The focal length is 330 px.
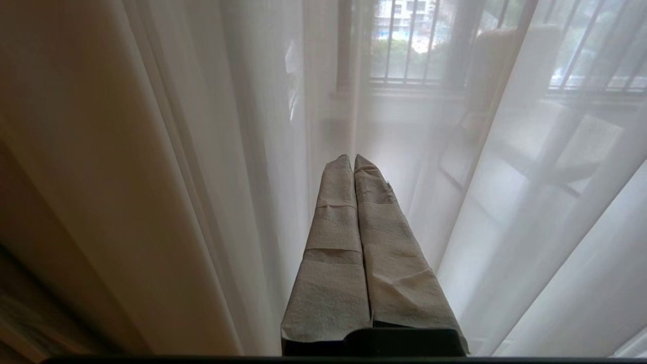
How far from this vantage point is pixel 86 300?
0.64 m

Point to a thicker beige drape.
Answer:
(61,166)
